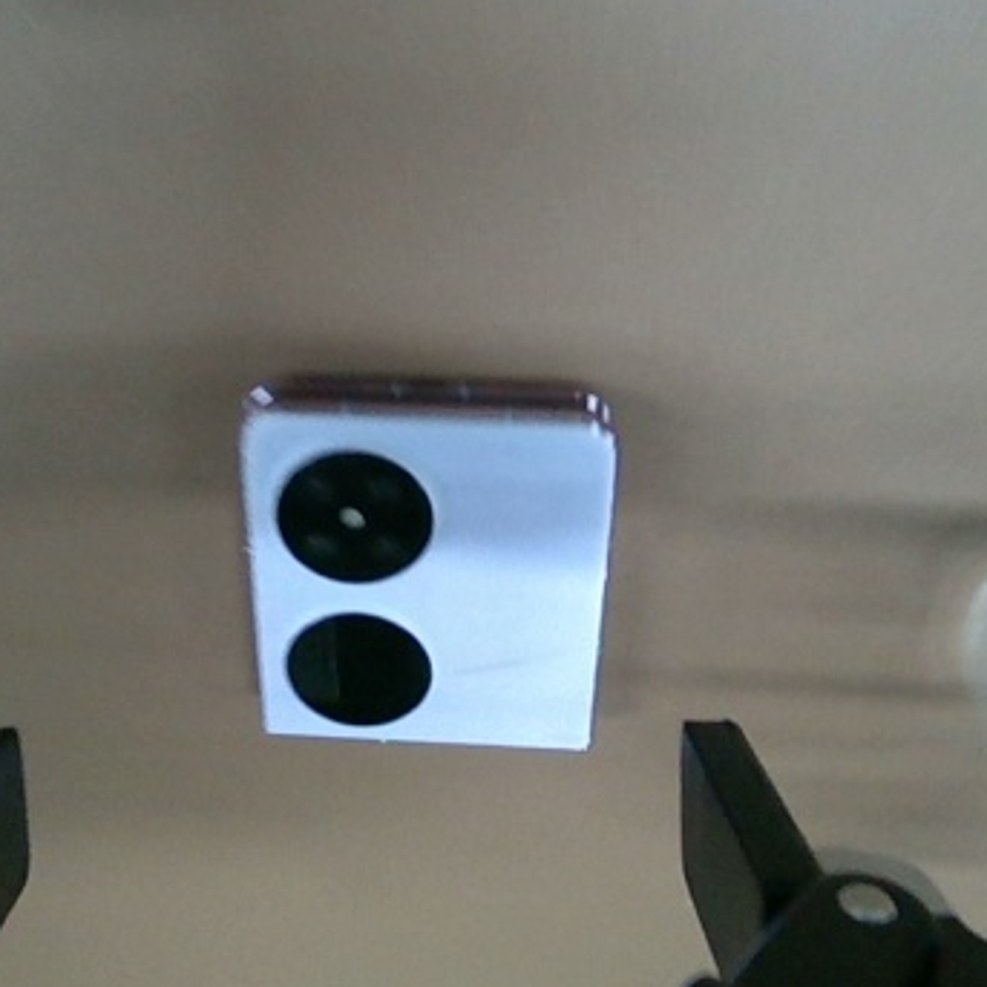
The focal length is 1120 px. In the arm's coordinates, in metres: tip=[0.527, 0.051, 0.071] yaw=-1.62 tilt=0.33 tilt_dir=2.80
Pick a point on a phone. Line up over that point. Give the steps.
Phone: pixel (427, 565)
Where the gripper would land: (403, 494)
Error right in the picture ≈ 0.005 m
Error up in the picture ≈ -0.017 m
Picture right, in the arm's axes = (cos(yaw), sin(yaw)) = (cos(-1.62), sin(-1.62)) = (-0.049, -0.999)
Picture up, in the arm's axes = (-sin(yaw), cos(yaw)) = (0.999, -0.049)
Move = error right × picture right + error up × picture up = 0.005 × (-0.049, -0.999) + (-0.017) × (0.999, -0.049) = (-0.017, -0.004) m
Goal = tip + move = (0.527, 0.051) + (-0.017, -0.004) = (0.510, 0.047) m
Length of the move = √((-0.017)² + (-0.004)²) = 0.017 m
Lined up before moving (within 0.02 m)? 0.017 < 0.02, so yes
